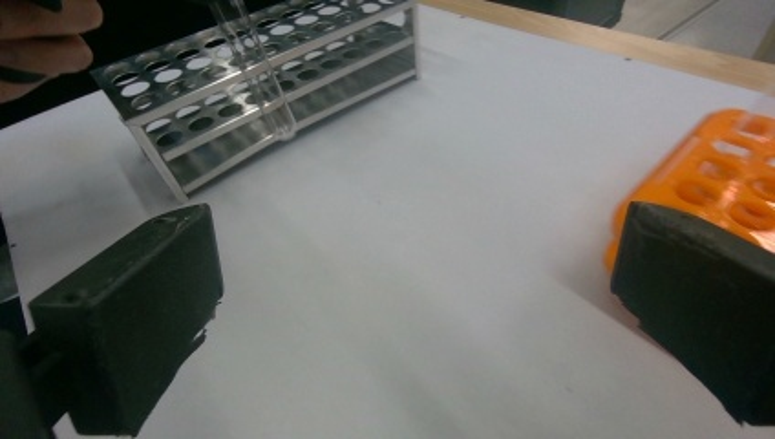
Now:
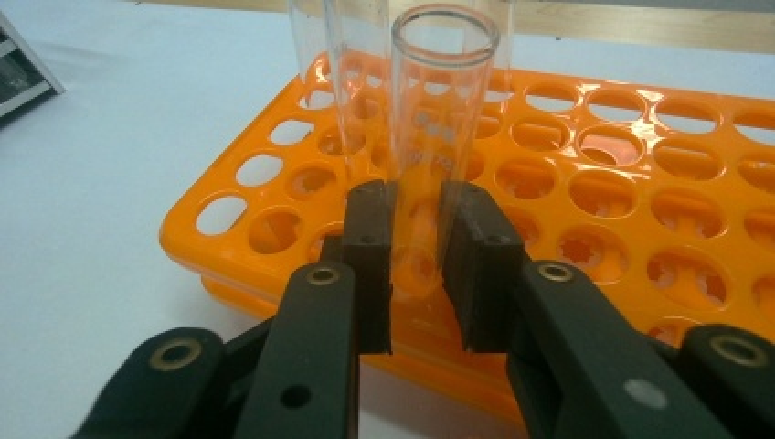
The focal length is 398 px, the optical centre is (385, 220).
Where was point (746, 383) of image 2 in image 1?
on the gripper
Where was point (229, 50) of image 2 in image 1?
[559, 69]
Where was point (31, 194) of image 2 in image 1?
[420, 150]
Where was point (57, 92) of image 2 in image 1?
[416, 78]
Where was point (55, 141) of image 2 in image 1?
[425, 115]
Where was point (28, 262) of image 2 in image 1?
[435, 198]
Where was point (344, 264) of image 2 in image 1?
on the gripper
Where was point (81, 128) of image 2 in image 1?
[443, 109]
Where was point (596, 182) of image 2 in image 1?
out of view
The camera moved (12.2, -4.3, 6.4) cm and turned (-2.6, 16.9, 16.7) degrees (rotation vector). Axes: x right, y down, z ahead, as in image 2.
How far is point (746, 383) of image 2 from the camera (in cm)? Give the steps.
Same point in image 1: it moves with the camera, so can't triangulate
Depth by eye ≈ 5.4 cm
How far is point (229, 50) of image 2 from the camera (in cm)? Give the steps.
Same point in image 1: (559, 69)
Lens distortion: small
With the camera's turn undone = (559, 69) rotated by (2.6, -16.9, -16.7) degrees = (386, 33)
Shift in x = 386 − 229 = 157 px
Pixels from centre = 386 − 385 = 1 px
Depth = (focal length × move right − pixels from centre × move ahead) ÷ shift = (398 × 12.2 − 1 × 6.4) ÷ 157 = (4855.6 − 6.4) ÷ 157 = 4849.2 ÷ 157 = 30.9 cm
